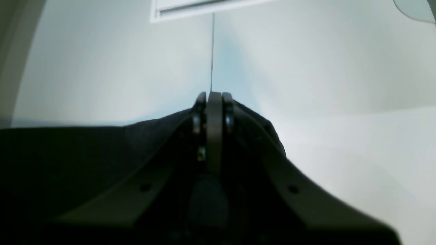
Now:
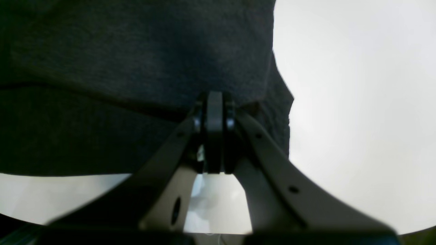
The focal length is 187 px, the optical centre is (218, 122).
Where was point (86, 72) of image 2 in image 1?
out of view
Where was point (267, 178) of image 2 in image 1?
on the gripper
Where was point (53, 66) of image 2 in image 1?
out of view
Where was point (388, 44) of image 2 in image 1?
out of view
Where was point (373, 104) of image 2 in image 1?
out of view
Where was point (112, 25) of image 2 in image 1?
out of view
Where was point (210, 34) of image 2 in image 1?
out of view
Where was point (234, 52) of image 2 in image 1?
out of view
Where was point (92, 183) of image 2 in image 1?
out of view
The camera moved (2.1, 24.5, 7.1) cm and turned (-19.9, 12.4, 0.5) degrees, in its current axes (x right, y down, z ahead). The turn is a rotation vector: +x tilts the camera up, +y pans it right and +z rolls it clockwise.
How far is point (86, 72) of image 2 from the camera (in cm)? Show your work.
Same point in image 1: out of view, so can't triangulate
Estimated depth ≈ 16.8 cm
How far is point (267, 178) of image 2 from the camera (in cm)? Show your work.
Same point in image 1: it moves with the camera, so can't triangulate
Estimated depth ≈ 6.2 cm
